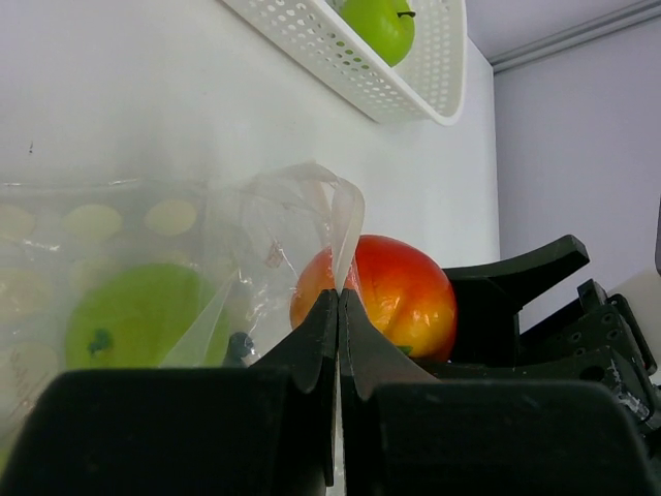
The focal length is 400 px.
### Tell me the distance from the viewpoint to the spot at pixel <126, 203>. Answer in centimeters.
26 cm.

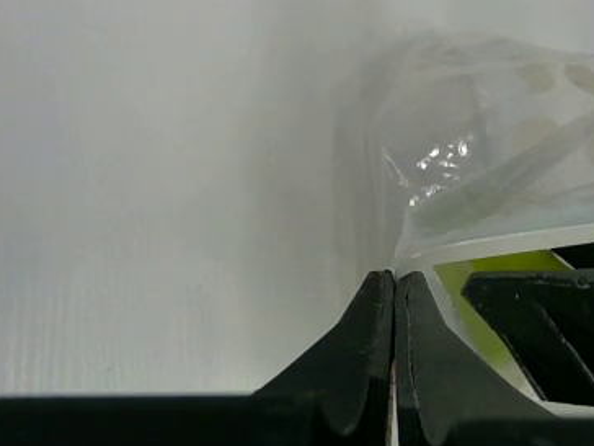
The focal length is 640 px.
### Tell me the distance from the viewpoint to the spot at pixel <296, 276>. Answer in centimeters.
31 cm.

